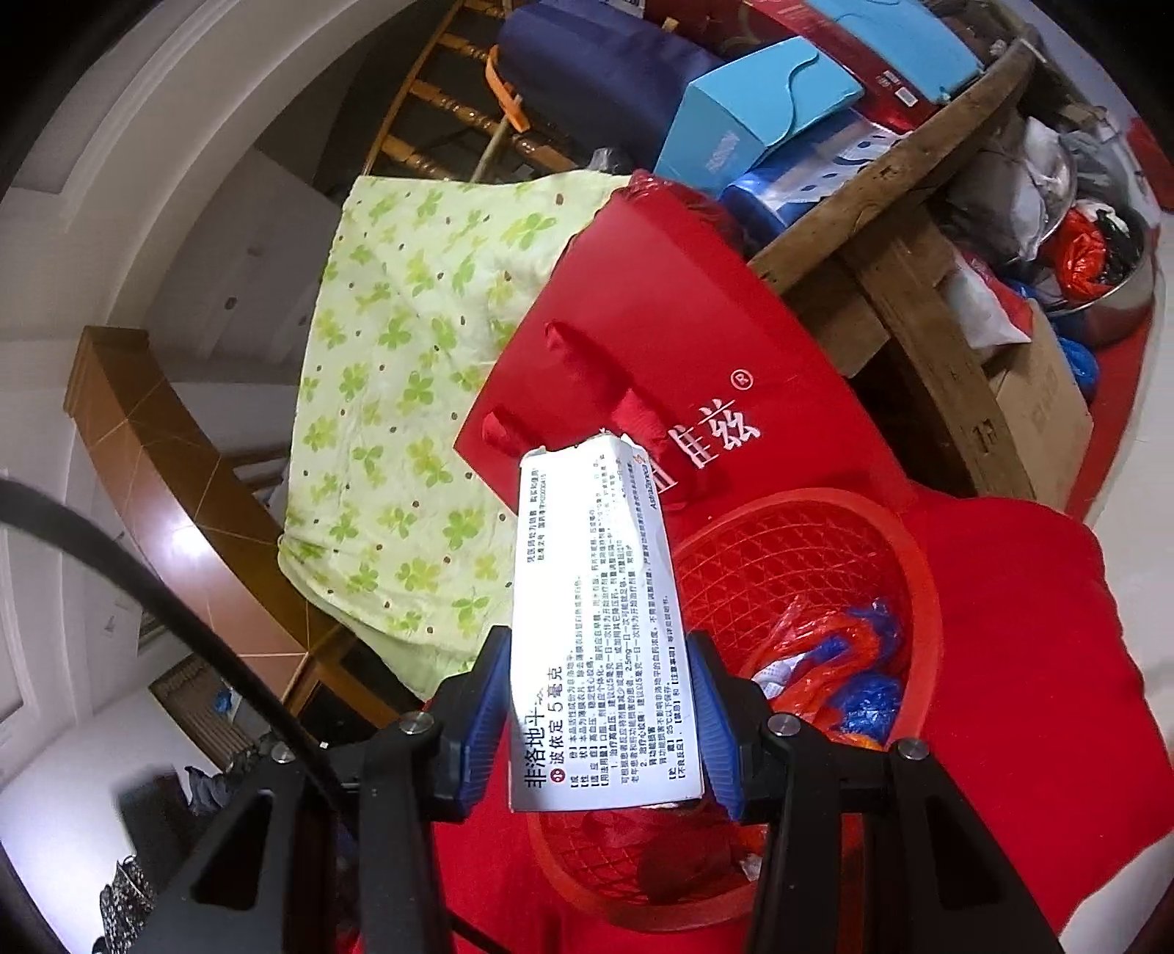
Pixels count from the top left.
**Where along the depth axis is the red paper bag at (660, 346), counting from the camera?**
265 millimetres

**Before I pick it up, is the white medicine box at (598, 624) wider than 100 millimetres? (yes/no)**
no

**the white medicine box at (598, 624) vs the green clover-print quilt at (395, 412), which is further away**
the green clover-print quilt

